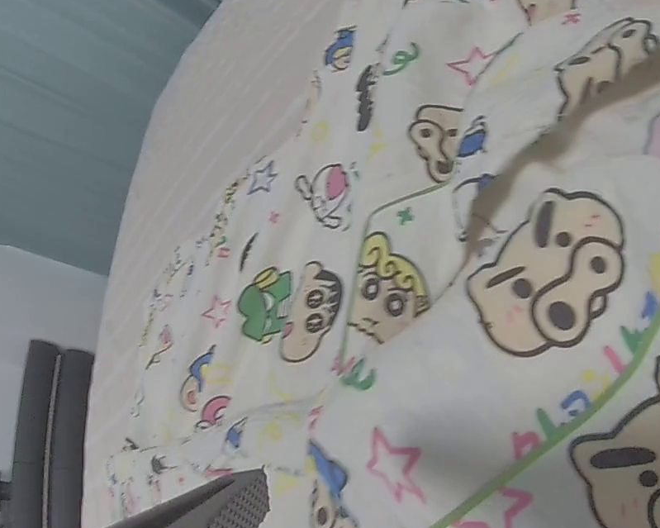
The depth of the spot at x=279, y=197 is 311 mm.
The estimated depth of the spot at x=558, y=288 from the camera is 103 mm.
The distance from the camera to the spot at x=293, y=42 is 447 mm.
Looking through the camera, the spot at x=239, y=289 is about 317 mm away.
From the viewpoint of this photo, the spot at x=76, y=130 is 1720 mm away.
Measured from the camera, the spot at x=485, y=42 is 183 mm away.
